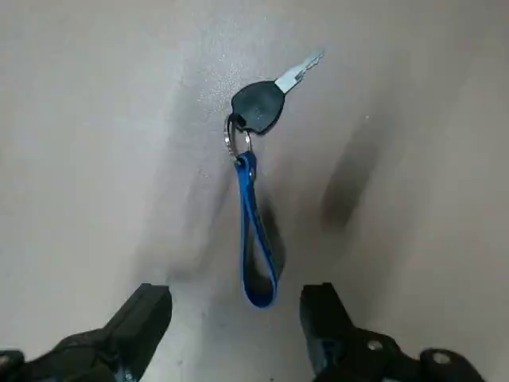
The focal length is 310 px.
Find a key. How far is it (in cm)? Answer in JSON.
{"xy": [258, 103], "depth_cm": 18.0}
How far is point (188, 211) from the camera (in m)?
0.193
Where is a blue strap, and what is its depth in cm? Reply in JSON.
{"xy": [260, 290], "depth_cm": 20.3}
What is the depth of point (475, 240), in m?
0.203
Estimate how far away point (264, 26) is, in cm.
17.6
